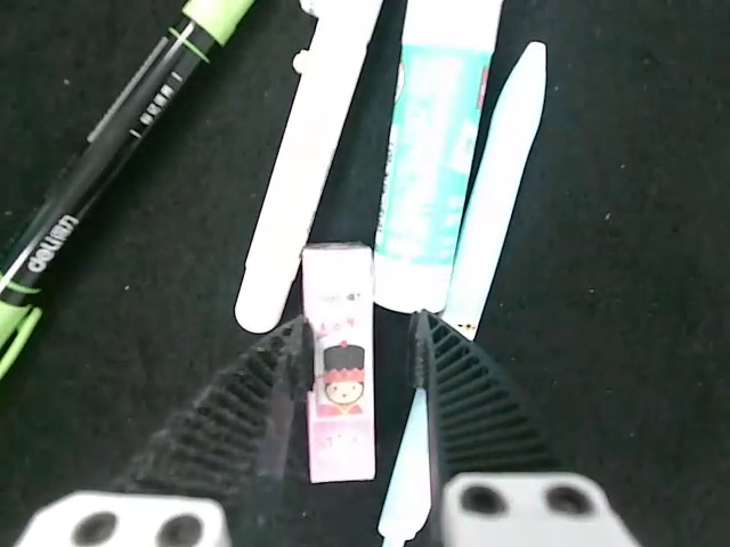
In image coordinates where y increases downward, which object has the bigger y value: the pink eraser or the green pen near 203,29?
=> the pink eraser
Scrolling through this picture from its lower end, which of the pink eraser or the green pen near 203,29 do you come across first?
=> the pink eraser
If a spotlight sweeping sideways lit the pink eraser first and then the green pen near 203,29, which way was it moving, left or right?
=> left
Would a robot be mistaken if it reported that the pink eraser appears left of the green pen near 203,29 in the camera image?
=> yes
